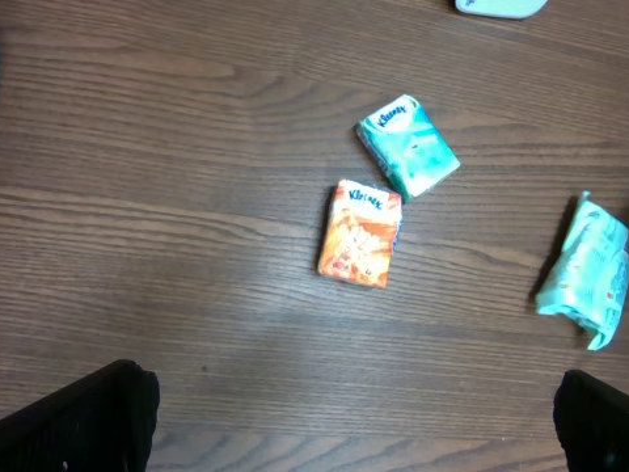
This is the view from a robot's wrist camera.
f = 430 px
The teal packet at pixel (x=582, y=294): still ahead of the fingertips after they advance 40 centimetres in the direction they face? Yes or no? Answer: No.
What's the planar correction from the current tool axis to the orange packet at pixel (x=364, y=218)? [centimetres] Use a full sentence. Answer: In gripper coordinates, pointing the fingers straight at the orange packet at pixel (x=364, y=218) calls for a shift of 0.9 centimetres right and 5.5 centimetres down.
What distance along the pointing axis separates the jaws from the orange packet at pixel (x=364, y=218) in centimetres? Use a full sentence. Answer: Along where the gripper points, the separation between its tips and the orange packet at pixel (x=364, y=218) is 22.2 centimetres.
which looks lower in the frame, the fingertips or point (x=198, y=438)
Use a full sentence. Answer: Point (x=198, y=438) is lower in the frame.
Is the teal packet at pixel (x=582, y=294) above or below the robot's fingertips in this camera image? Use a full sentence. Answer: The teal packet at pixel (x=582, y=294) appears above the robot's fingertips in the camera image.
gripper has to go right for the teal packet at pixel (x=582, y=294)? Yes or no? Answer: Yes.
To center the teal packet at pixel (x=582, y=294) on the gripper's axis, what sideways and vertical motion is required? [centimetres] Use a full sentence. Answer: To line the gripper up with the teal packet at pixel (x=582, y=294) in its own frame, it should move 18.7 centimetres right and 12.1 centimetres down.
